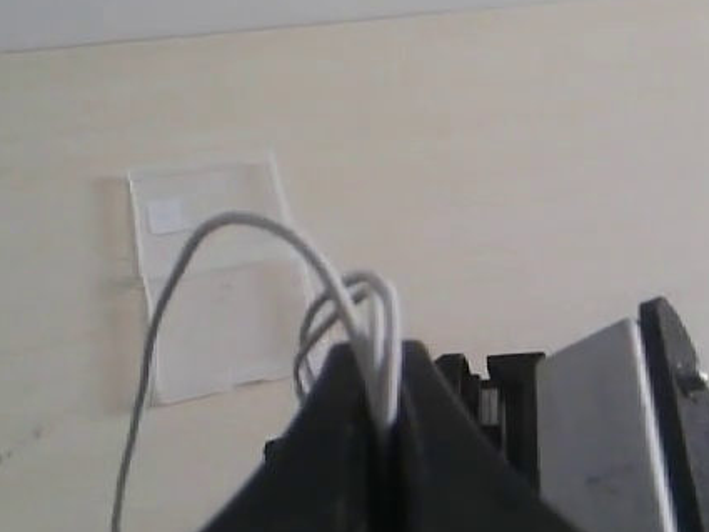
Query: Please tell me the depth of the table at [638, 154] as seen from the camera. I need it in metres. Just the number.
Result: 0.686
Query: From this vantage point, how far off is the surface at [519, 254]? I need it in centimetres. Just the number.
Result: 61.5
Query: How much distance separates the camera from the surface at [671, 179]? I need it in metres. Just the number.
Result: 0.672
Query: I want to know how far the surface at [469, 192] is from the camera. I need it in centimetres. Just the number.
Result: 64.3
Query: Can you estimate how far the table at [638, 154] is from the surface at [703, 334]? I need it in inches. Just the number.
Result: 6.8
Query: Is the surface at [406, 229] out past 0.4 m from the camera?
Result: yes
